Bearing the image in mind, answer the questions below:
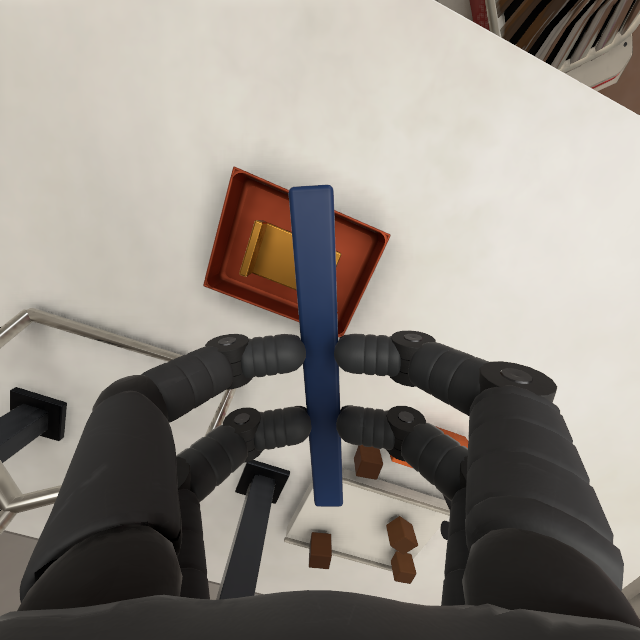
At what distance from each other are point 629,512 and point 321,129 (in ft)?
2.44

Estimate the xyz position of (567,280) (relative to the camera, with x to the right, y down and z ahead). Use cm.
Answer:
(29.0, -4.6, 31.3)

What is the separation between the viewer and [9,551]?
62.45 inches

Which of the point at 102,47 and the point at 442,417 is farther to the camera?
the point at 442,417

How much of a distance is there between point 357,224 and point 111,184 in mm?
265

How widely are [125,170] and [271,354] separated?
30.9 centimetres

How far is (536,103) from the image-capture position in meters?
0.26

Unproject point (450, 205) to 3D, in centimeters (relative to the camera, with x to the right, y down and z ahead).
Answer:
(14.0, -12.3, 28.7)

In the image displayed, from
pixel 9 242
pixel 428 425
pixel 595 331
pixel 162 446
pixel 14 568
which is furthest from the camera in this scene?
pixel 14 568

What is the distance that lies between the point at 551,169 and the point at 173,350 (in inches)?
18.84

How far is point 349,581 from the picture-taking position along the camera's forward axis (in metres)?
0.52

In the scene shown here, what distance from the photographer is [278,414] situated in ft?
0.39

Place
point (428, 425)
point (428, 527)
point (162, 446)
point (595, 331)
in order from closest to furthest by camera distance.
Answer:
point (162, 446), point (428, 425), point (595, 331), point (428, 527)

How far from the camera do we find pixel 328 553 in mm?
399

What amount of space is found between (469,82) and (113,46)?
331mm

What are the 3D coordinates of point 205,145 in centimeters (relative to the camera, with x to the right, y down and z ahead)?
(-11.6, -17.7, 27.1)

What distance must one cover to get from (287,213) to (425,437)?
0.845 ft

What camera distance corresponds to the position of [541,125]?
26.1 centimetres

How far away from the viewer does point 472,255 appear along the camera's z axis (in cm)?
30.4

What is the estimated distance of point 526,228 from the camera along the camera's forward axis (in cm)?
29.4

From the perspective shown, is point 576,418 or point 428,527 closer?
point 576,418

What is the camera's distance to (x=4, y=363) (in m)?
0.36

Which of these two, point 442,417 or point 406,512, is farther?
point 406,512
